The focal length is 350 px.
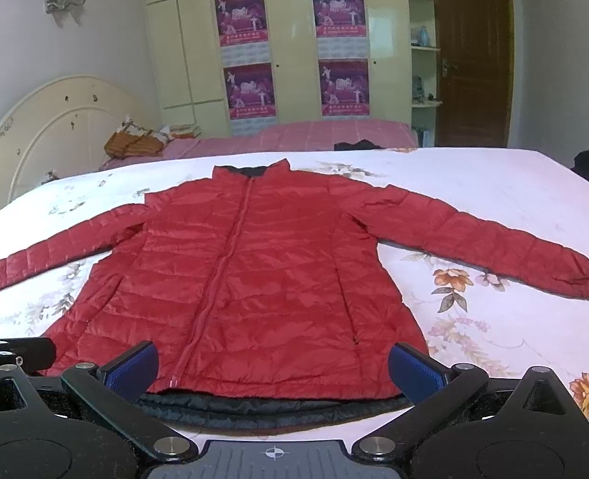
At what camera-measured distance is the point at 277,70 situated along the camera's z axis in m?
2.481

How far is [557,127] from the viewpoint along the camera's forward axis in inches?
88.45

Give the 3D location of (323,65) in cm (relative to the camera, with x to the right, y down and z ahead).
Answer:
(23.2, -133.0, 245.2)

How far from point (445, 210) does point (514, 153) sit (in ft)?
1.819

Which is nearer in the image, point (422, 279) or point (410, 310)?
point (410, 310)

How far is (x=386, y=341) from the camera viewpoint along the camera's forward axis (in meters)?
0.346

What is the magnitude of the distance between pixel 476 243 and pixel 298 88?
2375 mm

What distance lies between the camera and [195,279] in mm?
454

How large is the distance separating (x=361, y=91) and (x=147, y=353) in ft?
9.062

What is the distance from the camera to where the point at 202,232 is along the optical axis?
56.9 cm

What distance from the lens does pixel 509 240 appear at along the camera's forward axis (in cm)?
49.5

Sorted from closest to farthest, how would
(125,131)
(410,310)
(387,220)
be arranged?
(410,310), (387,220), (125,131)

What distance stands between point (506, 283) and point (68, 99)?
6.620ft

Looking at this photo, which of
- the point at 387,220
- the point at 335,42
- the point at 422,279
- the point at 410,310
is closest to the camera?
the point at 410,310

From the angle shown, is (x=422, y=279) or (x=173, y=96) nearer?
(x=422, y=279)

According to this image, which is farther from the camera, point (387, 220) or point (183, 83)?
point (183, 83)

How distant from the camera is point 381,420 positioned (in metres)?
0.277

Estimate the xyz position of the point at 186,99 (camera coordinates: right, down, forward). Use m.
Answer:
(-0.860, -1.146, 2.606)

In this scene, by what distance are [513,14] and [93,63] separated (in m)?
3.534

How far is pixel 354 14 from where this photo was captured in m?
2.224

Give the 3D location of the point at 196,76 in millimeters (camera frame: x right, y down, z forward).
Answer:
(-761, -1304, 2510)

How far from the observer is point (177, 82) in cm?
252.5

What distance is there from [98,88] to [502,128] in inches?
136.44
